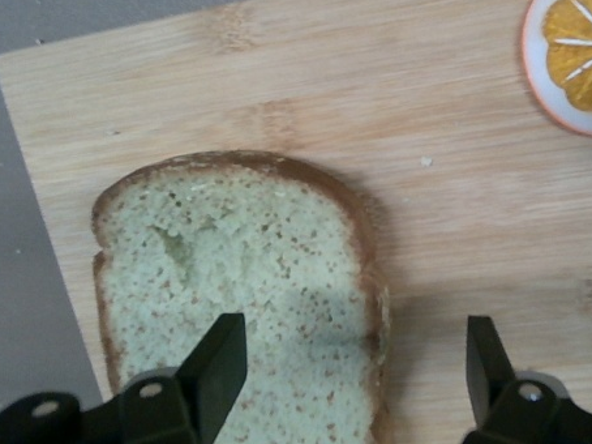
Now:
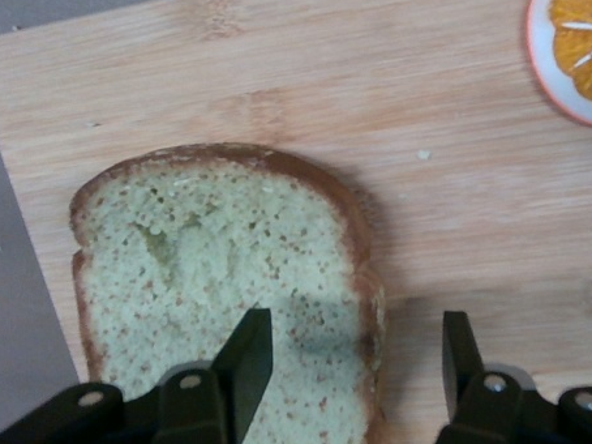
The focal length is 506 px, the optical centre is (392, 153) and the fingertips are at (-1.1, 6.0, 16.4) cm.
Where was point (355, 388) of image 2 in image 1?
[361, 382]
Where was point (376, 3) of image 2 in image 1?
[381, 19]
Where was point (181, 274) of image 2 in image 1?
[197, 274]
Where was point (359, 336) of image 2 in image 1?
[365, 332]
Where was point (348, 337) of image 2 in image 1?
[355, 333]
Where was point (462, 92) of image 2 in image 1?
[462, 102]
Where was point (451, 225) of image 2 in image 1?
[452, 227]
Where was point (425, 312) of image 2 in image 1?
[427, 310]
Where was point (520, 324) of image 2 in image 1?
[518, 321]
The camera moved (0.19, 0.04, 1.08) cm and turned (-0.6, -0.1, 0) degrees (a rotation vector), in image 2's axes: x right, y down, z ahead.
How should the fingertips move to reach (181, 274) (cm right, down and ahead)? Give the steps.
Match in image 1: (197, 274)
Lens distortion: small
Without the rotation = (197, 274) rotated by (0.6, 0.1, 0) degrees = (198, 268)
Parallax in x = 198 - 181 = 17 px
Pixels from centre = 198 - 392 = -194 px
Depth = (focal length * move right - pixels from centre * move ahead) / parallax = (506 * 0.19 - (-194) * 1.08) / 17 = (96.14 - (-209.52)) / 17 = 305.66 / 17 = 18.0 cm
Right of the camera = (x - centre x) * depth / focal length = (181 - 392) * 18.0 / 506 = -7.5 cm
Down from the camera = (y - centre y) * depth / focal length = (274 - 153) * 18.0 / 506 = 4.3 cm
Offset = (right, down, depth) - fingertips = (-7.5, 4.3, 18.0) - (-1.1, 6.0, 16.4) = (-6.4, -1.7, 1.6) cm
If I closed now, would that point be between the fingertips? no
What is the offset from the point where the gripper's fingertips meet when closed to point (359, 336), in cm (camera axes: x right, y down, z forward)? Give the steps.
Match in image 1: (365, 332)
Lens distortion: small
Without the rotation = (365, 332) rotated by (0.6, 0.1, 0) degrees = (366, 326)
Parallax in y = 326 - 336 = -10 px
Pixels from centre = 326 - 153 = 173 px
Depth = (focal length * move down - pixels from centre * move ahead) / parallax = (506 * 0.04 - 173 * 1.08) / (-10) = (20.24 - 186.84) / (-10) = -166.6 / (-10) = 16.7 cm
Right of the camera = (x - centre x) * depth / focal length = (359 - 392) * 16.7 / 506 = -1.1 cm
Down from the camera = (y - centre y) * depth / focal length = (336 - 153) * 16.7 / 506 = 6.0 cm
Offset = (right, down, depth) - fingertips = (-1.1, 6.0, 16.7) - (-1.1, 6.0, 16.4) = (0.0, 0.0, 0.3) cm
If I closed now, would that point be between the fingertips? yes
